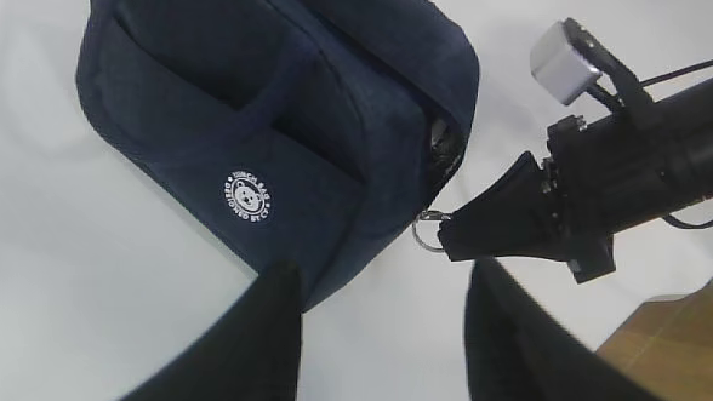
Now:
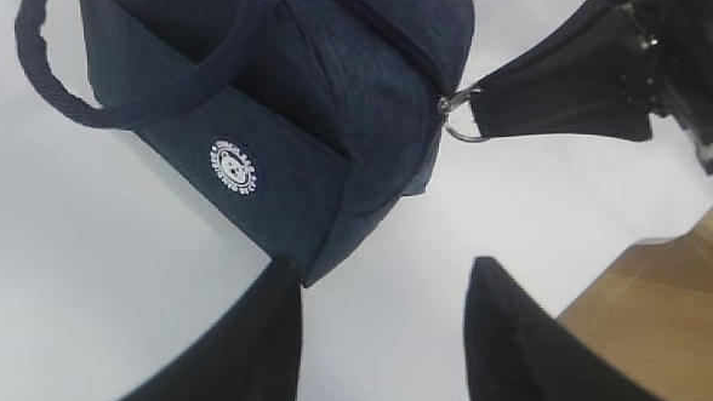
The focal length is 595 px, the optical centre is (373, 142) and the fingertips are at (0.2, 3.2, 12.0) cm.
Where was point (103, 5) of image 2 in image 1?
[127, 53]
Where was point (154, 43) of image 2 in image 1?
[182, 86]
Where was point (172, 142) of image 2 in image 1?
[183, 174]
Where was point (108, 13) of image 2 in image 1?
[132, 61]
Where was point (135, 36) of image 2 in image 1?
[161, 81]
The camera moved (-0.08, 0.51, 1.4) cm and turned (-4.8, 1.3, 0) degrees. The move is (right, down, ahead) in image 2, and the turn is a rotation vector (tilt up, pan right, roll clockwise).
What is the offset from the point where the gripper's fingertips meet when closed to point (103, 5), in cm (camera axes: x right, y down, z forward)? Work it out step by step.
Same point in image 1: (127, 53)
Lens distortion: small
Without the rotation = (127, 53) rotated by (4.8, -1.3, 0) degrees = (107, 0)
Shift in y = 0 - 5 = -5 px, too small to triangulate
Depth ≈ 31.8 cm
Right of the camera = (x - centre x) × depth / focal length = (103 - 373) × 31.8 / 595 = -14.4 cm
Down from the camera = (y - centre y) × depth / focal length = (5 - 142) × 31.8 / 595 = -7.3 cm
From the fingertips = (right, down, depth) - fingertips = (-14.4, -7.3, 31.8) - (0.2, 3.2, 12.0) = (-14.6, -10.5, 19.8) cm
Would the fingertips close on that exact spot? no
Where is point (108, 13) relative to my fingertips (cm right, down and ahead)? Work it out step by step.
Same point in image 1: (132, 61)
Lens distortion: small
Without the rotation = (132, 61) rotated by (4.8, -1.3, 0) degrees = (112, 8)
Shift in y = 8 - 13 = -5 px, too small to triangulate
Depth ≈ 31.9 cm
Right of the camera ≈ -14.1 cm
Down from the camera ≈ -6.8 cm
From the fingertips = (right, down, depth) - fingertips = (-14.1, -6.8, 31.9) - (0.2, 3.2, 12.0) = (-14.3, -10.0, 19.9) cm
Would the fingertips close on that exact spot? no
